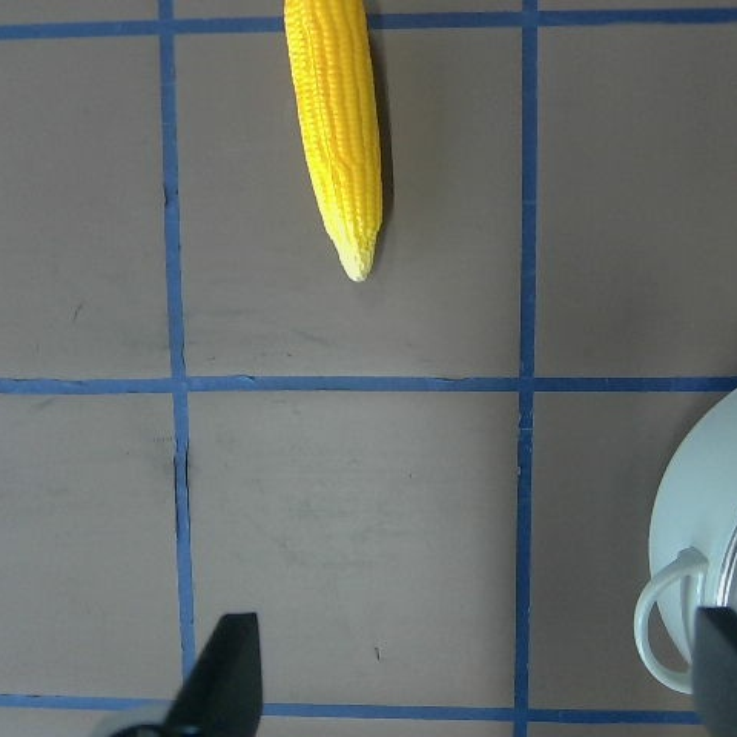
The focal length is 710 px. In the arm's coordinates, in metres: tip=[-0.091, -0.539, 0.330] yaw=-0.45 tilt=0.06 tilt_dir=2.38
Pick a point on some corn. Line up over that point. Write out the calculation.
Corn: at (337, 131)
Going straight down, the gripper lands at: (460, 411)
Offset right in the image ≈ -0.073 m
Offset up in the image ≈ 0.179 m
Image right, in the arm's axes = (cos(yaw), sin(yaw)) = (cos(-0.45), sin(-0.45)) = (0.900, -0.435)
Image up, in the arm's axes = (-sin(yaw), cos(yaw)) = (0.435, 0.900)
Move = offset right × image right + offset up × image up = -0.073 × (0.900, -0.435) + 0.179 × (0.435, 0.900) = (0.012, 0.193) m
Target = tip + move = (-0.091, -0.539) + (0.012, 0.193) = (-0.079, -0.346) m
Distance to move = √(0.012² + 0.193²) = 0.193 m
Lined up before the move (within 0.02 m)? 0.193 ≥ 0.02, so no
